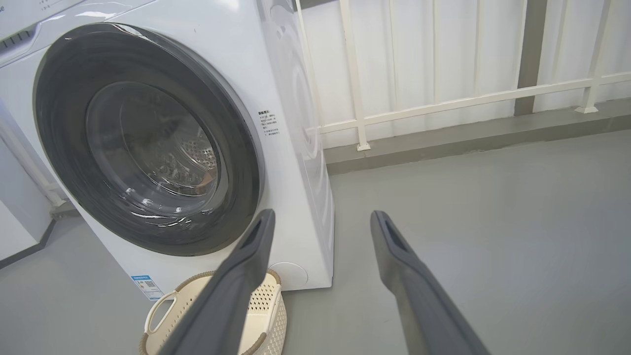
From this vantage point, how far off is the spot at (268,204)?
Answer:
around 51.0 cm
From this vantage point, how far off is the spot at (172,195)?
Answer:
around 60.5 cm
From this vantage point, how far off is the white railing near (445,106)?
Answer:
around 114.7 cm
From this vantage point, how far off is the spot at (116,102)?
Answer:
around 48.7 cm
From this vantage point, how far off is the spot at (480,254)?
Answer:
around 61.8 cm
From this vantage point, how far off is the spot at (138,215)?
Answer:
around 54.5 cm
